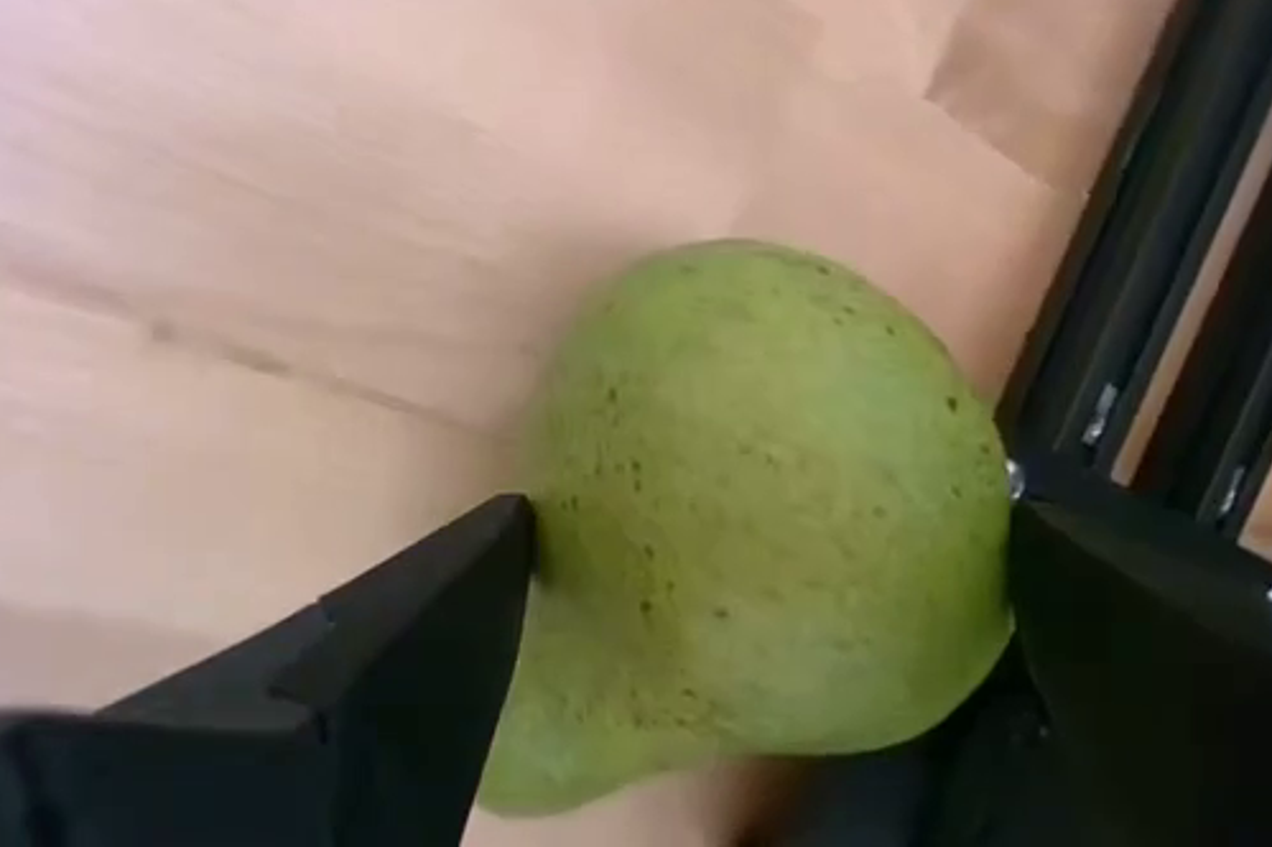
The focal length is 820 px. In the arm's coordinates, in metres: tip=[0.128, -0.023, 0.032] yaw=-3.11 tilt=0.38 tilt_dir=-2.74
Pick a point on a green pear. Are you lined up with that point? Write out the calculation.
Green pear: pixel (766, 529)
Spot straight below the gripper: (789, 523)
Gap right in the picture ~ -0.010 m
Gap up in the picture ~ 0.006 m
Picture right, in the arm's axes = (cos(yaw), sin(yaw)) = (cos(-3.11), sin(-3.11)) = (-1.000, -0.032)
Picture up, in the arm's axes = (-sin(yaw), cos(yaw)) = (0.032, -1.000)
Move = gap right * picture right + gap up * picture up = -0.010 * (-1.000, -0.032) + 0.006 * (0.032, -1.000) = (0.010, -0.006) m
New position = tip + move = (0.128, -0.023) + (0.010, -0.006) = (0.138, -0.029) m
Distance to move = sqrt(0.010**2 + (-0.006)**2) = 0.012 m
Lined up (within 0.02 m)? 0.012 < 0.02, so yes
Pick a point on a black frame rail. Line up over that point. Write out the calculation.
Black frame rail: pixel (1163, 210)
Spot straight below the gripper: (789, 523)
Gap right in the picture ~ 0.115 m
Gap up in the picture ~ 0.039 m
Picture right, in the arm's axes = (cos(yaw), sin(yaw)) = (cos(-3.11), sin(-3.11)) = (-1.000, -0.032)
Picture up, in the arm's axes = (-sin(yaw), cos(yaw)) = (0.032, -1.000)
Move = gap right * picture right + gap up * picture up = 0.115 * (-1.000, -0.032) + 0.039 * (0.032, -1.000) = (-0.114, -0.043) m
New position = tip + move = (0.128, -0.023) + (-0.114, -0.043) = (0.014, -0.066) m
Distance to move = sqrt((-0.114)**2 + (-0.043)**2) = 0.122 m
Lined up already (within 0.02 m)? 0.122 >= 0.02, so no
